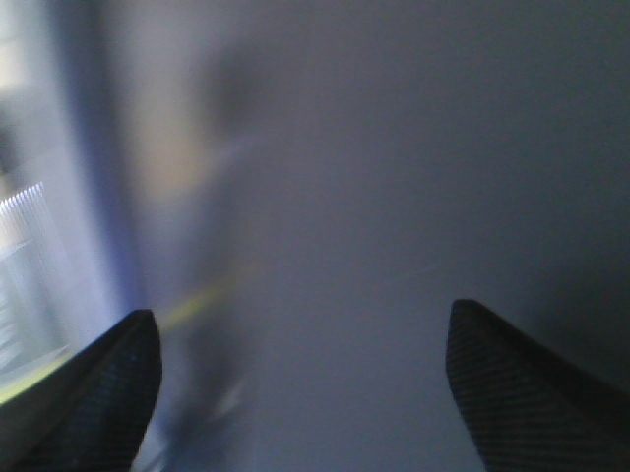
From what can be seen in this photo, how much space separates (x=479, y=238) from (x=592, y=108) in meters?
0.04

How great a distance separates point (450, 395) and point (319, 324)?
0.09 metres

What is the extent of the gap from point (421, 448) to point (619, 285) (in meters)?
0.10

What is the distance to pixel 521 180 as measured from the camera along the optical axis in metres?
0.12

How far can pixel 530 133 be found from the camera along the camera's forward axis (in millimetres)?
117

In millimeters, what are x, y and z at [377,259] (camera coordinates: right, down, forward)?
(26, 15, 167)

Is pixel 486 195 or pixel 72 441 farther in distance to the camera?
pixel 486 195

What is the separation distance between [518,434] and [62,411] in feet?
0.25

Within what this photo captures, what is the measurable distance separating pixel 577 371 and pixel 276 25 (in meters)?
0.13

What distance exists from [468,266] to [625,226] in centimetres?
4.1

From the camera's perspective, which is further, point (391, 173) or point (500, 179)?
point (391, 173)

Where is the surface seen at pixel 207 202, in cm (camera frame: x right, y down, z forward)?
(-4.6, -0.6, 23.7)

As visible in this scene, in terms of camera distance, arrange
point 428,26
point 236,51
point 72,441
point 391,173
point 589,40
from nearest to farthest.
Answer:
point 72,441 → point 589,40 → point 428,26 → point 391,173 → point 236,51

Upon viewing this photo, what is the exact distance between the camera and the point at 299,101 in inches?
6.52

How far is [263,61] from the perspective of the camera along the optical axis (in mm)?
170

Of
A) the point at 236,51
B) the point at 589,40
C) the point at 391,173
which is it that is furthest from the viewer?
the point at 236,51

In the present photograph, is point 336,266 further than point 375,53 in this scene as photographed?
Yes

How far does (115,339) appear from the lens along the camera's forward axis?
0.322ft

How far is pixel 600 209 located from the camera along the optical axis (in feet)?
0.37

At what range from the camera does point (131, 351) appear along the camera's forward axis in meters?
0.10

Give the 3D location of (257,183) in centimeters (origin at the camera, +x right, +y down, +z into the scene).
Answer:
(-1.9, -1.3, 20.2)

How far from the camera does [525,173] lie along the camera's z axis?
0.398 feet

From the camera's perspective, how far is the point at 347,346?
7.85 inches
